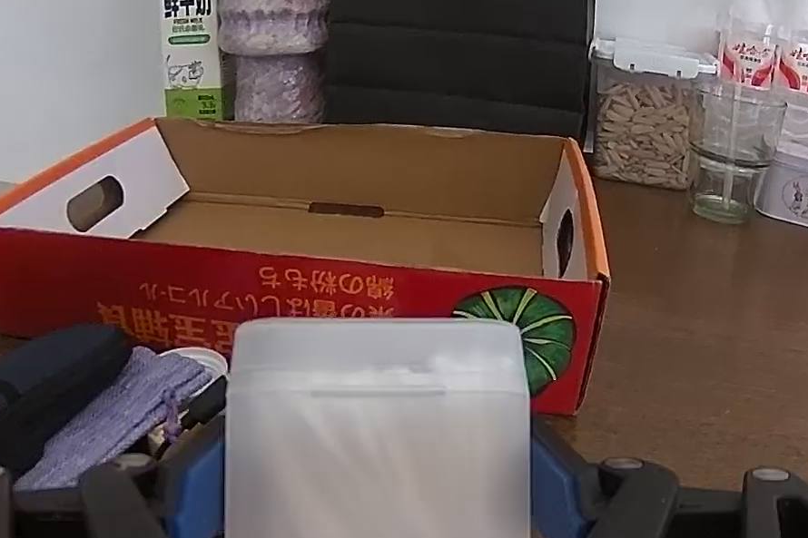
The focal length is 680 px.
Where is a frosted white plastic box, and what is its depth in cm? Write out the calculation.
Pixel: (378, 458)
Opposite edges: (225, 477), (529, 477)
Span in pixels = 529 − 225 = 304 px
Actual span ≈ 5.5 cm
Depth = focal length × actual span ÷ span in pixels = 680 × 5.5 ÷ 304 = 12.3 cm
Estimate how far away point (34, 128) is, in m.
1.001
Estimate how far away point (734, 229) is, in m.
0.510
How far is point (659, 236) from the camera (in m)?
0.490
